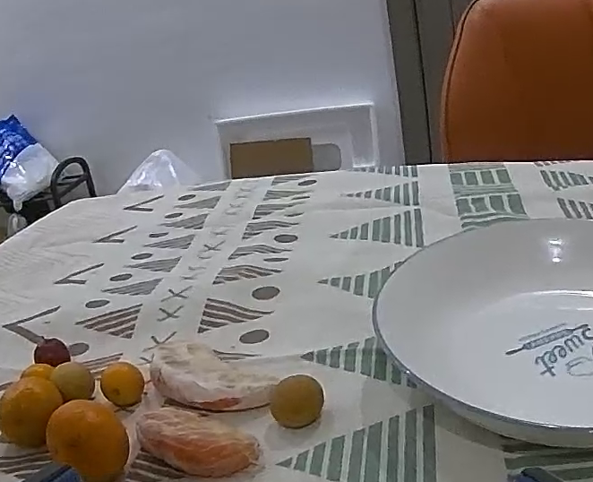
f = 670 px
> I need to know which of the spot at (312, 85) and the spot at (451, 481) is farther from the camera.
That's the spot at (312, 85).
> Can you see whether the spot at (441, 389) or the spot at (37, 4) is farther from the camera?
The spot at (37, 4) is the farther one.
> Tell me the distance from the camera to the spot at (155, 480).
Its depth is about 30.2 cm.
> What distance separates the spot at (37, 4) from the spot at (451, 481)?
It's about 208.3 cm.
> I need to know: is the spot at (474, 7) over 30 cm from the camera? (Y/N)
Y.
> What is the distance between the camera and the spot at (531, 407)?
Roughly 30.1 cm.
